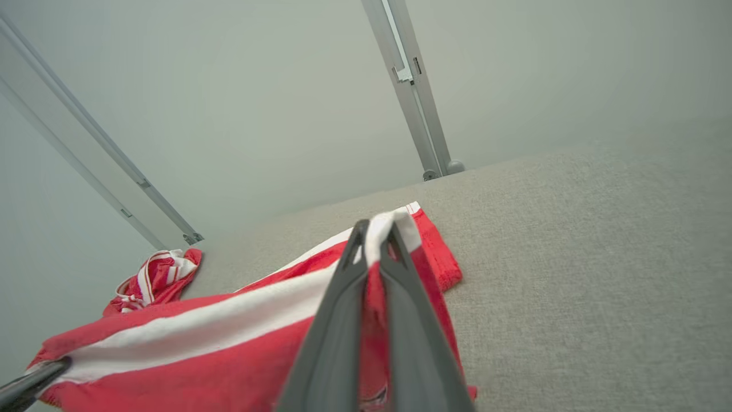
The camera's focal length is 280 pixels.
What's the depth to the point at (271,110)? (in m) 0.754 metres
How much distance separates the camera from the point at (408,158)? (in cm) 74.4 centimetres
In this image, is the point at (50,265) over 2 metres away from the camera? no
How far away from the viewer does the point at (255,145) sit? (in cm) 83.5 centimetres
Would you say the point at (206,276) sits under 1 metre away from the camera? yes
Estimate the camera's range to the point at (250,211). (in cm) 101.5 centimetres
